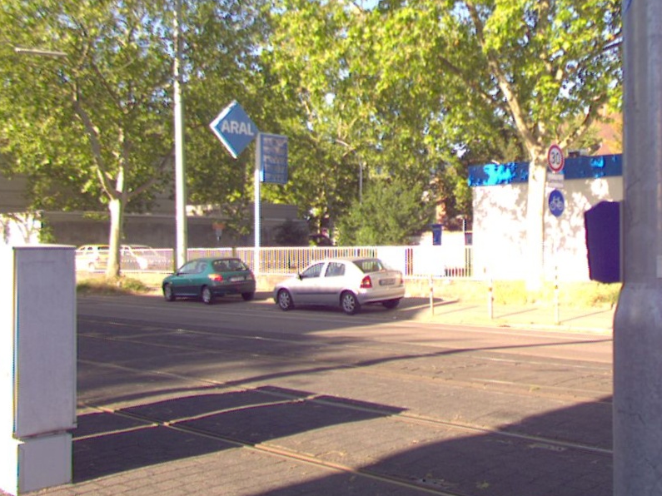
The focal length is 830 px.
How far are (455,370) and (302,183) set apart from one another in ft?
154

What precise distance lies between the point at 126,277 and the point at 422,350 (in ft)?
93.3

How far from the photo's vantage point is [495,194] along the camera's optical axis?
2791cm

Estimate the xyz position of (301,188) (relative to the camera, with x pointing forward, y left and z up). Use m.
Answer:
(52.46, 1.72, 3.64)

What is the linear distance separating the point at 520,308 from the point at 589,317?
2.83 meters

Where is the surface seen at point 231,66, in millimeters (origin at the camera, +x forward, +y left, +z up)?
(33008, 3775, 6877)

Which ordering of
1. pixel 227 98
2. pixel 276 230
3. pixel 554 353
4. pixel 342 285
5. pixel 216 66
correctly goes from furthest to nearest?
1. pixel 276 230
2. pixel 227 98
3. pixel 216 66
4. pixel 342 285
5. pixel 554 353

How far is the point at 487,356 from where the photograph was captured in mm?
10523

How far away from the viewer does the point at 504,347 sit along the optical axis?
1200 cm

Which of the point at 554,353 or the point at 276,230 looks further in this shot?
the point at 276,230

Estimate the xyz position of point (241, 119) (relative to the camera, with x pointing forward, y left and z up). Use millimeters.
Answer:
(31450, 3227, 4665)

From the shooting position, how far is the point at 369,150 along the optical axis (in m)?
58.3

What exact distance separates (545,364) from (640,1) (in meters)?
8.49

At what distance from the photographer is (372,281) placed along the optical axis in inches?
833

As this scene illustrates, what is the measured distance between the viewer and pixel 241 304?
27.2m

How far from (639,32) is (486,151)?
59.2m

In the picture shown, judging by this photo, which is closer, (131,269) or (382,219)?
(382,219)

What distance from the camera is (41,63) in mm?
30361

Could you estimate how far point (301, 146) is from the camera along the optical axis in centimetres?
5921

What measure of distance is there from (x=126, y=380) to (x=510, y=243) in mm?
19984

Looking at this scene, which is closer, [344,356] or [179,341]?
[344,356]

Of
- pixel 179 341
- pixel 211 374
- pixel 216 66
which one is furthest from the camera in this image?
pixel 216 66

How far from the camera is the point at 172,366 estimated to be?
10282mm
